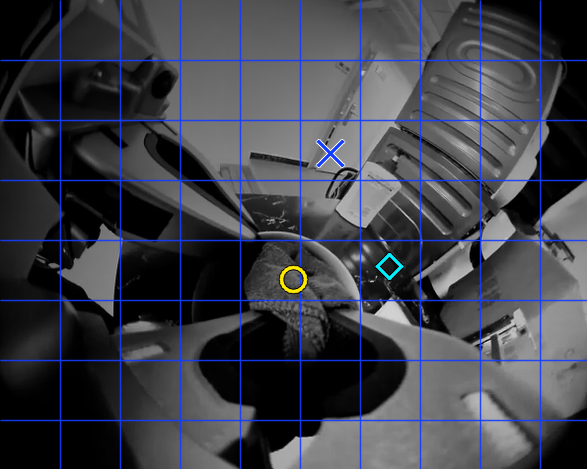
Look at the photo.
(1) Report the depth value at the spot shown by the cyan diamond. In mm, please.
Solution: 291
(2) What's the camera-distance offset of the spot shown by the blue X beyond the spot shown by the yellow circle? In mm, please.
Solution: 2039
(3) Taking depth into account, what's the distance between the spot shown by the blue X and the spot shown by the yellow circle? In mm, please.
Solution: 2498
